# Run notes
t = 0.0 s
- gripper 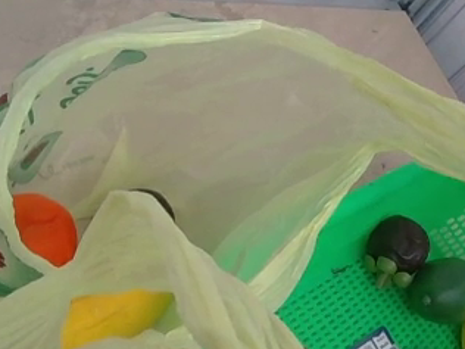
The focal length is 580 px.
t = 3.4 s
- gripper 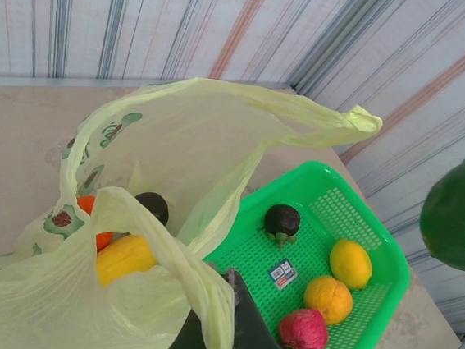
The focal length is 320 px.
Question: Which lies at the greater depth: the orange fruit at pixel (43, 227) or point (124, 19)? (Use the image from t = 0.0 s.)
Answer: Point (124, 19).

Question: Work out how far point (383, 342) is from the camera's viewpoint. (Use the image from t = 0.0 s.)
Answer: 0.530 meters.

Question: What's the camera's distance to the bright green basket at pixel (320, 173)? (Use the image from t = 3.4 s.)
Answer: 0.611 meters.

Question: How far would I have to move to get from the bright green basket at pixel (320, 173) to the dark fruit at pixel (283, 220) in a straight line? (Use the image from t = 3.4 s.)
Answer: 0.127 meters.

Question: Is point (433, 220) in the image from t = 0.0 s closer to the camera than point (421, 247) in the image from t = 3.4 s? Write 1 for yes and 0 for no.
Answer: 1

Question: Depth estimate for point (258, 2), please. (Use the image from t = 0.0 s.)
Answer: 0.750 meters.

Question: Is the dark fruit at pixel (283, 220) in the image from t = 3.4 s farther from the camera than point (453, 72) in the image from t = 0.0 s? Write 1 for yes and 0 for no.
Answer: 0

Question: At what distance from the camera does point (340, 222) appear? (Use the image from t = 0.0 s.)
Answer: 0.504 meters.

